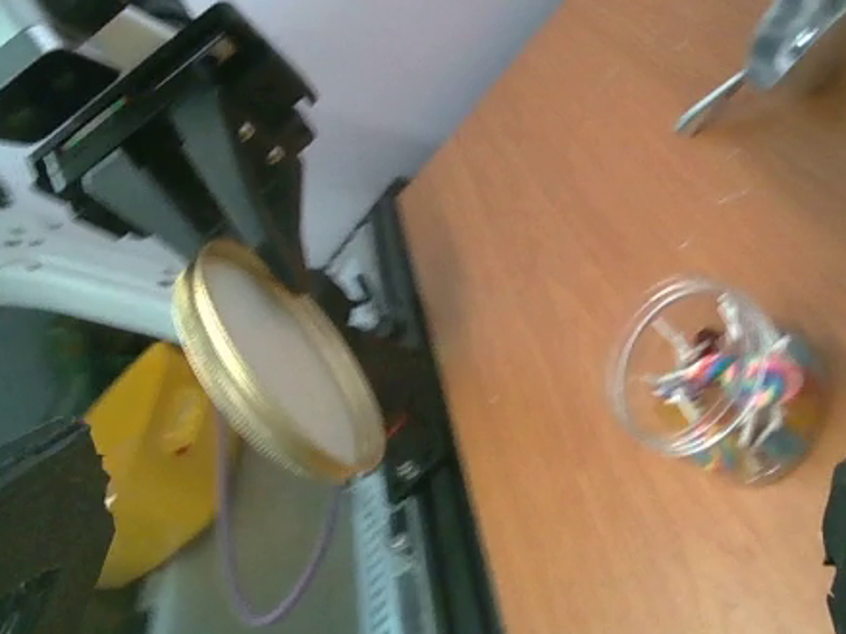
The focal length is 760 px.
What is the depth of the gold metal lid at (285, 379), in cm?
21.9
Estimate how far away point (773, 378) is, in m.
0.327
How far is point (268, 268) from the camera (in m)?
0.260
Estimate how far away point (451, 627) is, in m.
0.459
